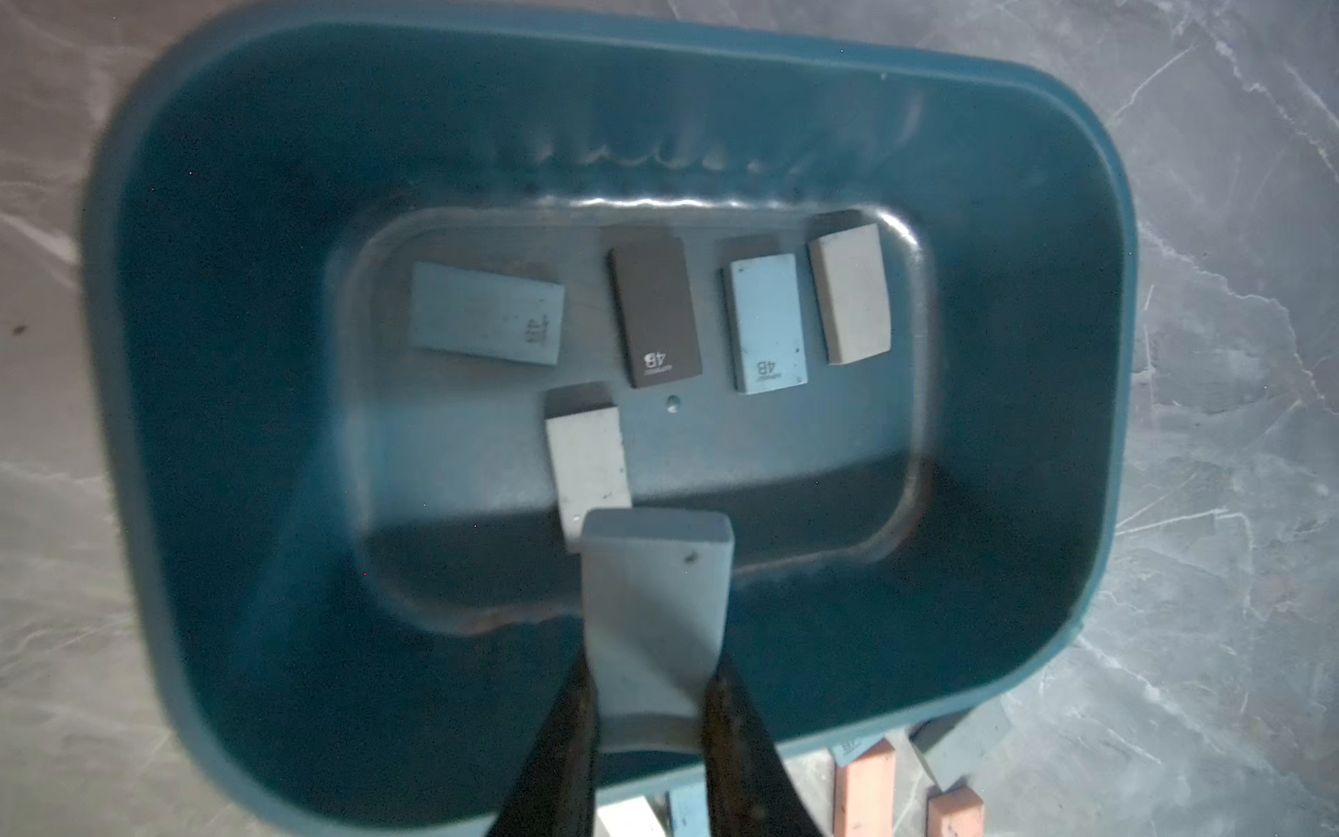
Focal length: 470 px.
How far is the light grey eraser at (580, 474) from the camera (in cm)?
15.7
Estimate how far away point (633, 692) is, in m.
0.082
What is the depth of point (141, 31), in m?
0.128
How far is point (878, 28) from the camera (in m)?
0.178
